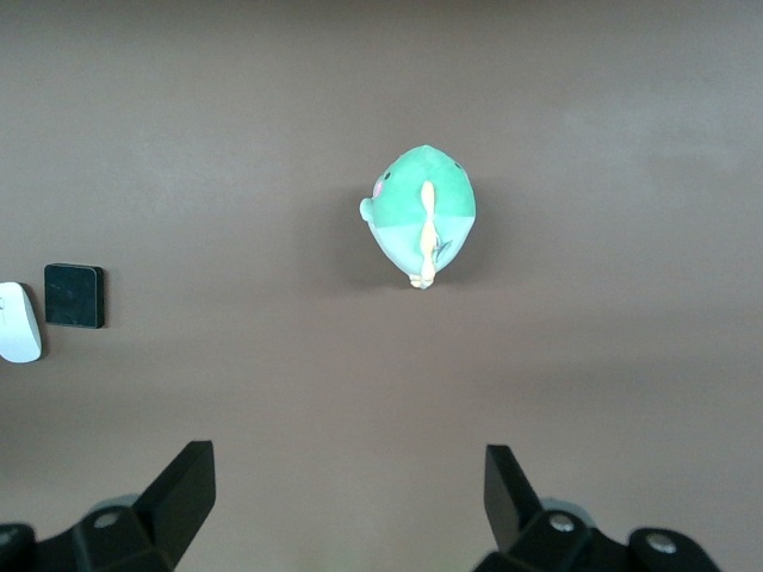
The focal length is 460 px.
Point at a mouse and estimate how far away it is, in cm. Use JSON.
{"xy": [19, 333], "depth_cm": 63.0}
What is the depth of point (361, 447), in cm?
65.8
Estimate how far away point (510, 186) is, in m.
0.601
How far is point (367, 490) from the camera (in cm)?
66.7
